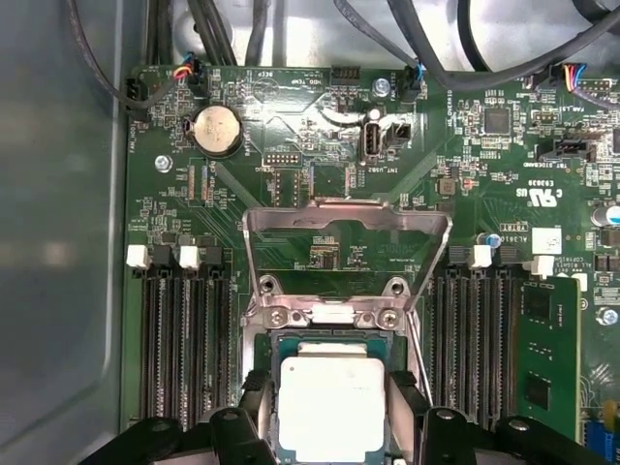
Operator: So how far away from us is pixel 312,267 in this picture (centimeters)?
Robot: Estimated at 16.6 centimeters.
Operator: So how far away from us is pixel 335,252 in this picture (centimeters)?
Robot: Estimated at 16.7 centimeters.
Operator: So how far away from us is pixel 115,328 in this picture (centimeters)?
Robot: Estimated at 16.1 centimeters.
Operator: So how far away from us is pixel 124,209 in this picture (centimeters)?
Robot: Estimated at 16.7 centimeters.
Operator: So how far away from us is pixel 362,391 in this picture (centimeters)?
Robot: Estimated at 15.5 centimeters.
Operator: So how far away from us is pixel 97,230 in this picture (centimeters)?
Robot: Estimated at 15.0 centimeters.
